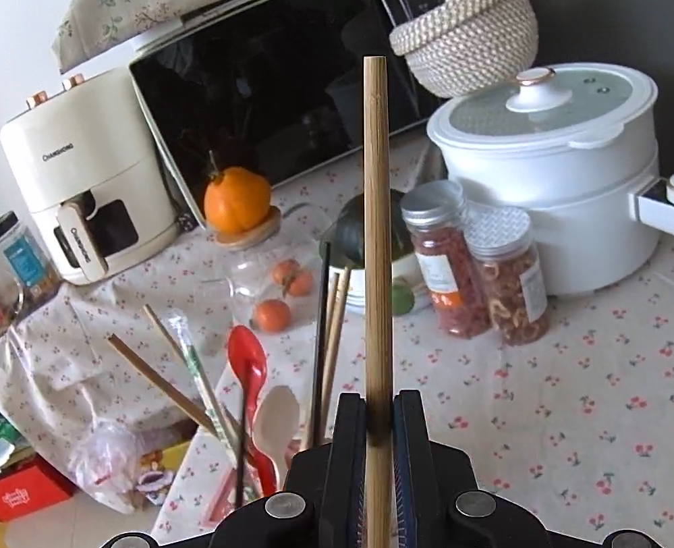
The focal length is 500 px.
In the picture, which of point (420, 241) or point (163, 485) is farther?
point (163, 485)

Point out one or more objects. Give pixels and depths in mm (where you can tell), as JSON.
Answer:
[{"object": "red spoon", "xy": [247, 357], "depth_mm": 312}, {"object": "tabletop", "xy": [648, 411], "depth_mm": 330}, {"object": "pink utensil holder", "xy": [222, 499]}, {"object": "bamboo chopstick", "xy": [376, 249], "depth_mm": 108}]

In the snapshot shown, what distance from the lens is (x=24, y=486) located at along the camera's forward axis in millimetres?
908

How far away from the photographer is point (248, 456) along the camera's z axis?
32.9 cm

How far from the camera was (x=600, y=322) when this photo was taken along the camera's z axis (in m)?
0.426

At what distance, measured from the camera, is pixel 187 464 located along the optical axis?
0.479 metres

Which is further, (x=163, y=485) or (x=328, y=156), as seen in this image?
(x=163, y=485)

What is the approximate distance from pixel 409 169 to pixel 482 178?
0.339 m

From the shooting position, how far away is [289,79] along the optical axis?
63.0 centimetres

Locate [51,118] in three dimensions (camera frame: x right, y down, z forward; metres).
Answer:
(-0.413, -0.219, 0.615)

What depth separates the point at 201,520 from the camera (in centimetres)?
41.4

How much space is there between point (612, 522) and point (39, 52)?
3.563ft

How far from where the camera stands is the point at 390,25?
62.6 centimetres

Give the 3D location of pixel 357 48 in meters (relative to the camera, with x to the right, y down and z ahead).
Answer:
(0.024, -0.304, 0.633)

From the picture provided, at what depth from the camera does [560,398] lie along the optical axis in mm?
381

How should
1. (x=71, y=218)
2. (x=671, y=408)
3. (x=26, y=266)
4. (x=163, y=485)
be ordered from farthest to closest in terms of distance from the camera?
(x=163, y=485) → (x=26, y=266) → (x=71, y=218) → (x=671, y=408)

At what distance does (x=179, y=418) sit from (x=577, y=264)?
2.170ft

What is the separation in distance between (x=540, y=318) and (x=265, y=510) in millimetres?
426
